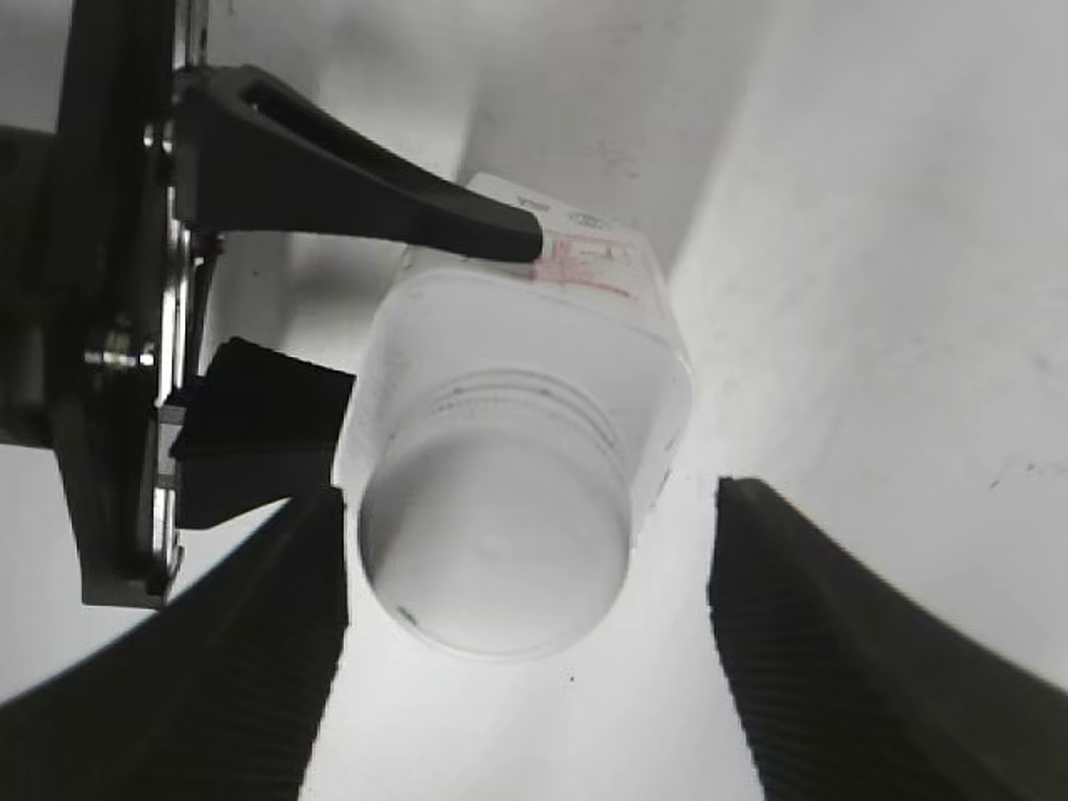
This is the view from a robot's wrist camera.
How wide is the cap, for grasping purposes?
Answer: 1.5 inches.
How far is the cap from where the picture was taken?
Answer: 4.6 inches.
